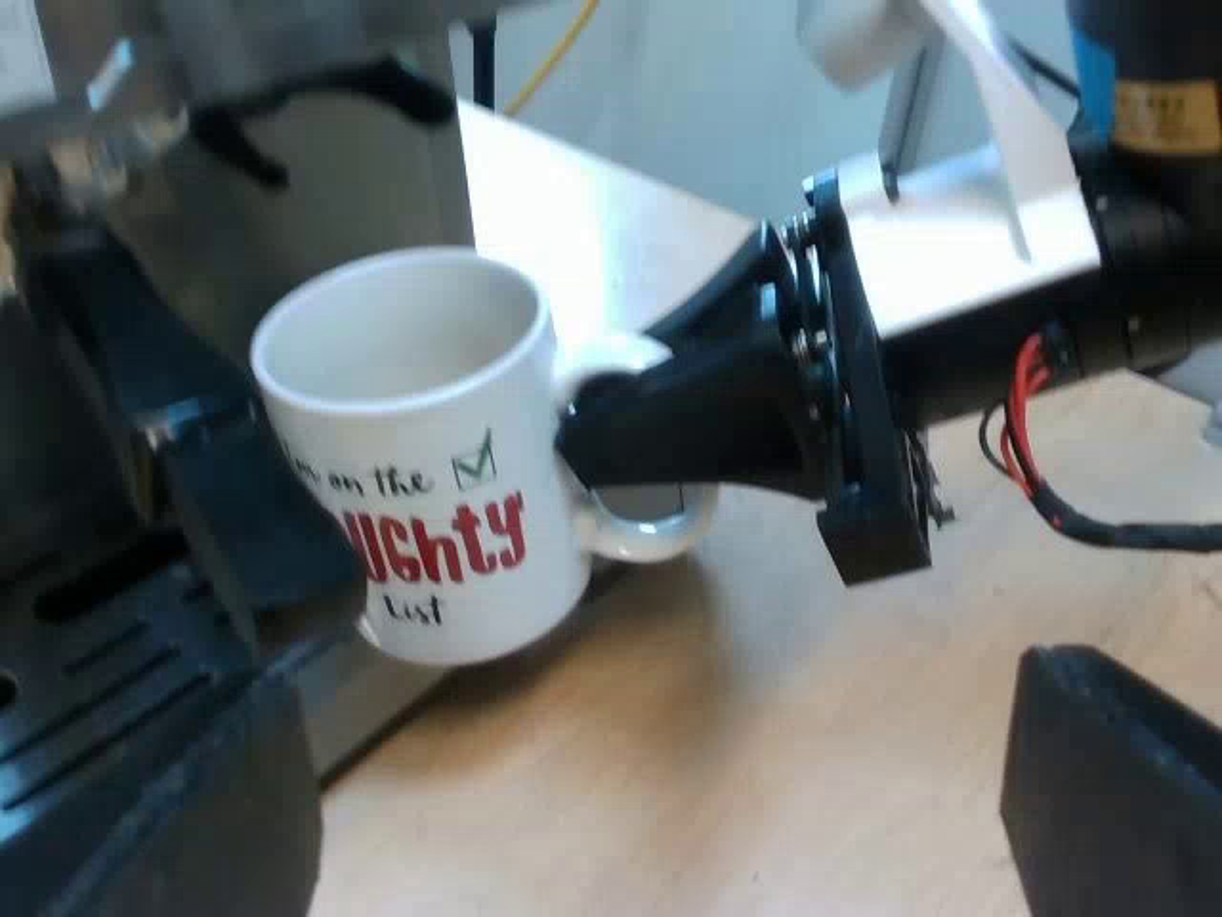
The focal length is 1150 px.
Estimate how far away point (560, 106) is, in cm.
149.5
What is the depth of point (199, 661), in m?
0.352
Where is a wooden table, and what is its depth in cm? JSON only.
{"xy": [764, 765], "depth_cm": 40.9}
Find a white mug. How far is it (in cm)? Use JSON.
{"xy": [411, 449], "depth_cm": 28.6}
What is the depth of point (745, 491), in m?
0.527
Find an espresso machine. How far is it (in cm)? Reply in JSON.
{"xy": [316, 172], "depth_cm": 42.5}
